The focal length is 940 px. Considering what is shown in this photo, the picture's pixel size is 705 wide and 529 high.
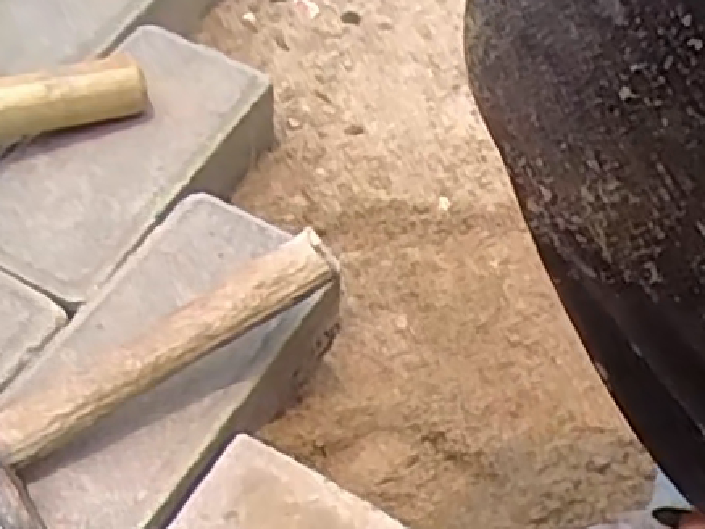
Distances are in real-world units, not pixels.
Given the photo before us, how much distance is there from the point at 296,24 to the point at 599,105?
0.58m

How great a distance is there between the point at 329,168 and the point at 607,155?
0.48 m

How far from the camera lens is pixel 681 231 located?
16.1 centimetres

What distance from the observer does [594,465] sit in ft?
1.68

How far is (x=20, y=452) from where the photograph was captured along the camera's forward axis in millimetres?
405

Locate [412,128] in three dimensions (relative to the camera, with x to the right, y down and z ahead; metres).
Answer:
(0.041, -0.094, 0.655)

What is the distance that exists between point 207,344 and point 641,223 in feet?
0.95

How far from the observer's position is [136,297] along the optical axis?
1.591 ft

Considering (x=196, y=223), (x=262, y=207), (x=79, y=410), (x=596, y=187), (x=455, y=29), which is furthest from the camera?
(x=455, y=29)

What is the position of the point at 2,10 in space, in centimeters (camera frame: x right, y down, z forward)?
(-23.4, -17.0, 61.8)

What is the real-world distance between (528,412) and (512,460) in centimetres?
3.1

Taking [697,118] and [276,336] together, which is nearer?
[697,118]

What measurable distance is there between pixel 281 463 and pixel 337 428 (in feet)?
0.20

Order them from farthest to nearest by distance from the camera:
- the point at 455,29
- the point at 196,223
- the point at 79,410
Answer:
the point at 455,29 > the point at 196,223 > the point at 79,410

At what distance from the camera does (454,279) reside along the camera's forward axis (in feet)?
1.89

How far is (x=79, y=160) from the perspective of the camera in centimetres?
53.8

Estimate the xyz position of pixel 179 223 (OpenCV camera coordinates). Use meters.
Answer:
(-0.097, -0.023, 0.522)

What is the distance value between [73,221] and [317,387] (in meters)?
0.16

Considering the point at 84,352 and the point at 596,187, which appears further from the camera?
the point at 84,352

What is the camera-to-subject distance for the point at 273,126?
630 mm

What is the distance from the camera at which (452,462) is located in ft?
1.67

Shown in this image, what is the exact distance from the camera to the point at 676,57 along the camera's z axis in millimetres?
137
